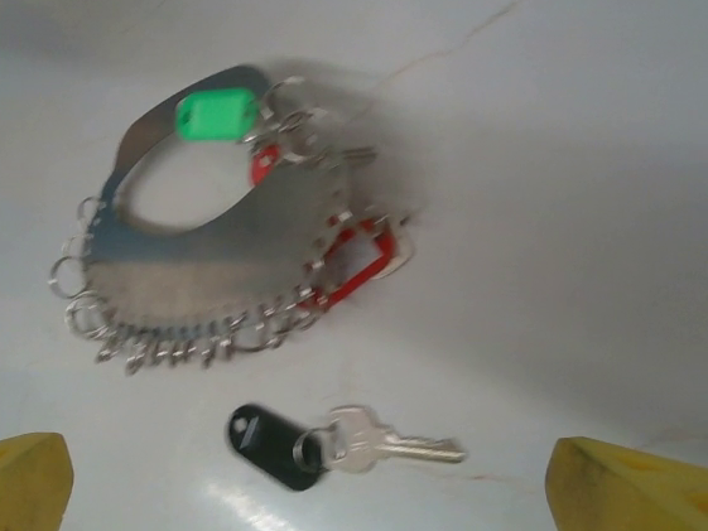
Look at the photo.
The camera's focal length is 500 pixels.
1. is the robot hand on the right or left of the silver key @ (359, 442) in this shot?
left
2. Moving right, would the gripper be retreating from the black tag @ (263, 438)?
yes
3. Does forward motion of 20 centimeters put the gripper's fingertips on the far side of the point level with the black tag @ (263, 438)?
yes
